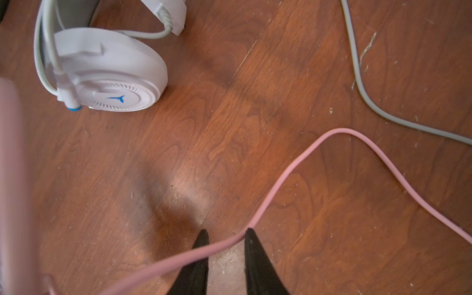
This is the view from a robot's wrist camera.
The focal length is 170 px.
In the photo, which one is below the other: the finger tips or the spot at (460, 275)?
The spot at (460, 275).

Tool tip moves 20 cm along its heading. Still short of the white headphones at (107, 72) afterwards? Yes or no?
No.

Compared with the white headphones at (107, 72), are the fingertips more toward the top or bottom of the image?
Bottom.

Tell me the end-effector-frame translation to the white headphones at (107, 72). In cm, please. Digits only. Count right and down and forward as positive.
[-9.3, -7.6, 8.2]

